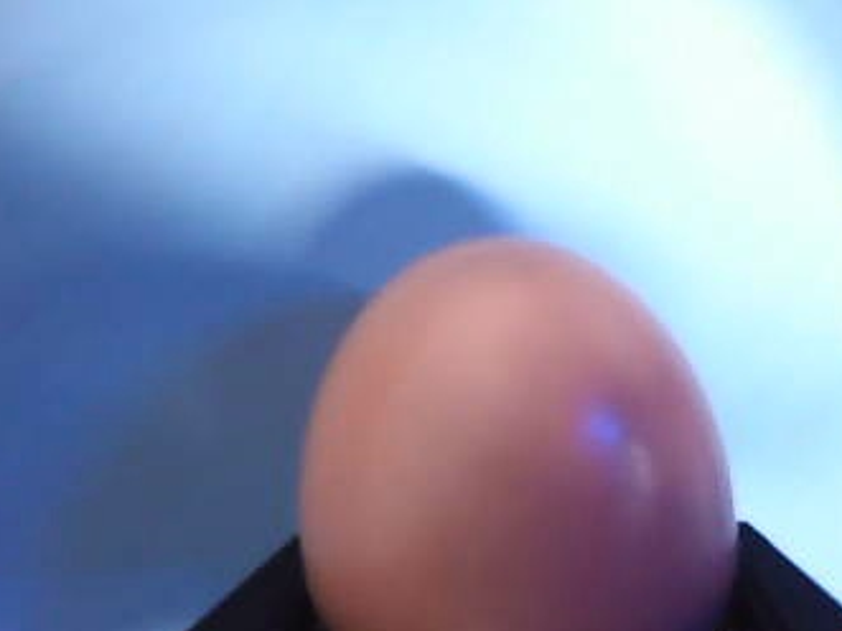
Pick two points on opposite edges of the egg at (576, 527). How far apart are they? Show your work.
Actual span ≈ 4.1 cm
Endpoints: (301, 527), (733, 527)
Apparent span = 733 - 301 = 432 px
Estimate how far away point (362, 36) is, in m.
0.158
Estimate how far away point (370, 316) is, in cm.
11.3
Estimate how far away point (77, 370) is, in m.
0.146
